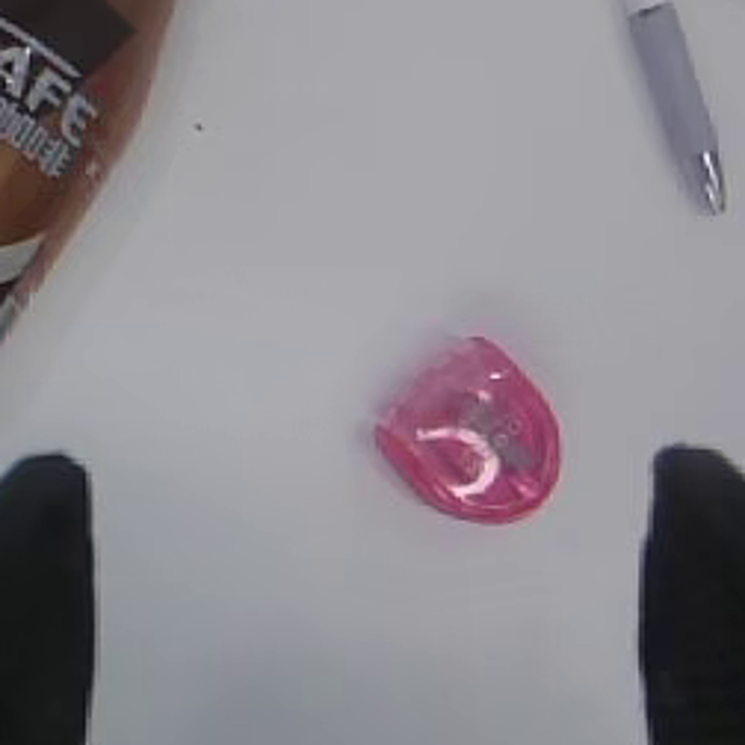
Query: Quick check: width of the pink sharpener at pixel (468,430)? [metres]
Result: 0.042 m.
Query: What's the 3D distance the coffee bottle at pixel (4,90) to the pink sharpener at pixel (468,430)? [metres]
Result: 0.135 m.
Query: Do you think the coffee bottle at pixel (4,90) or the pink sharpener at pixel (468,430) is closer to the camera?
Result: The coffee bottle.
